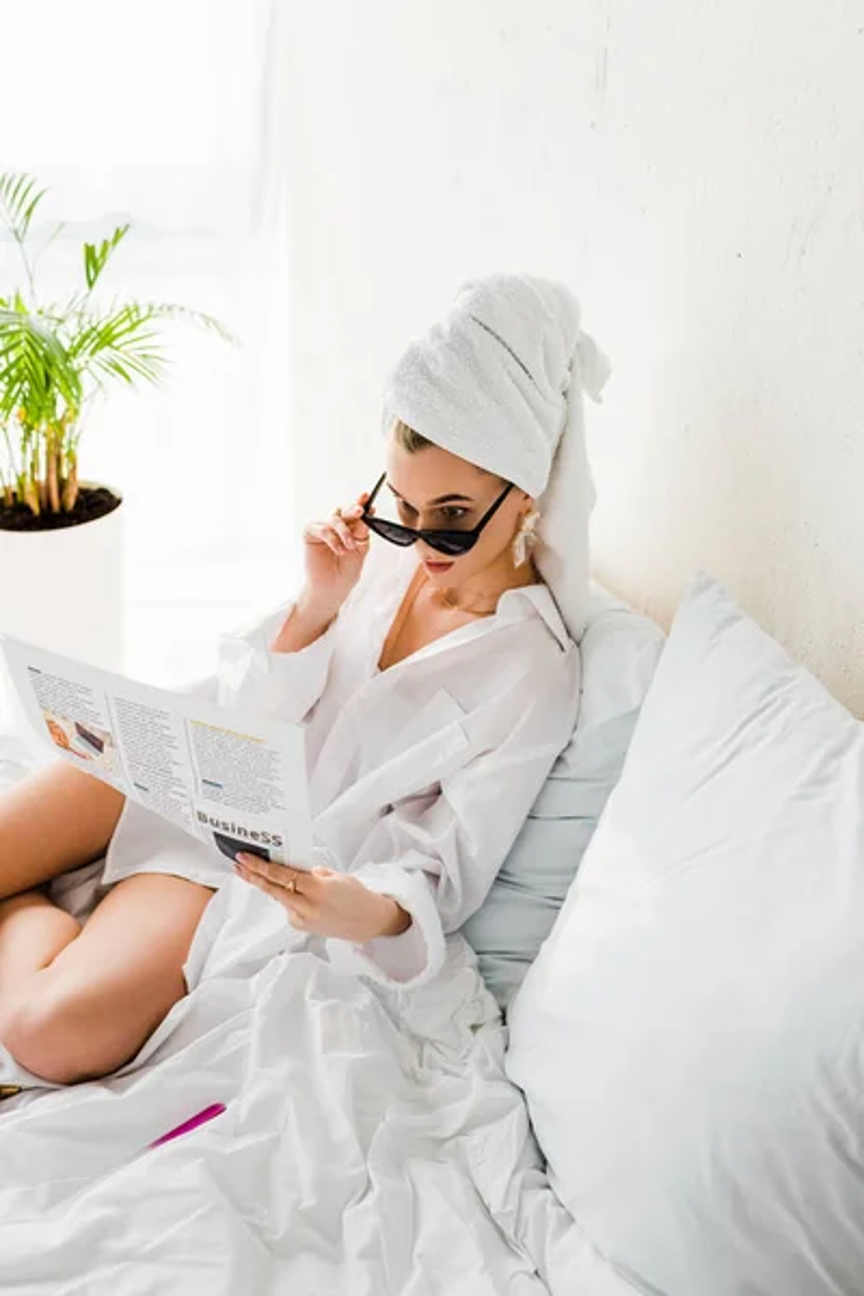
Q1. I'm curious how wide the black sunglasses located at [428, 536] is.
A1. 0.4ft or so.

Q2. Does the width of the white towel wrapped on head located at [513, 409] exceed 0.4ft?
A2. Yes

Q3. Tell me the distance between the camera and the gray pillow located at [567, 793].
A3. Close to 7.8ft.

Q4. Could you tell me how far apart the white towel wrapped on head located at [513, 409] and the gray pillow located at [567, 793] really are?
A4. Somewhere around 1.5ft.

